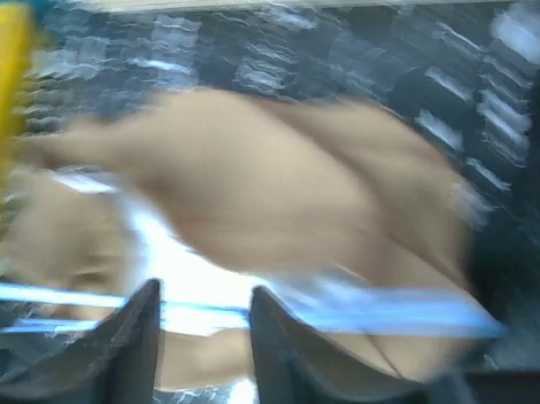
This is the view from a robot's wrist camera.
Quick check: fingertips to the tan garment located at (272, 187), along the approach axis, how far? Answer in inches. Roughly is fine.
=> 5
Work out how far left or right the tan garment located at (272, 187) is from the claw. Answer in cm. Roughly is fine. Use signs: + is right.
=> 5
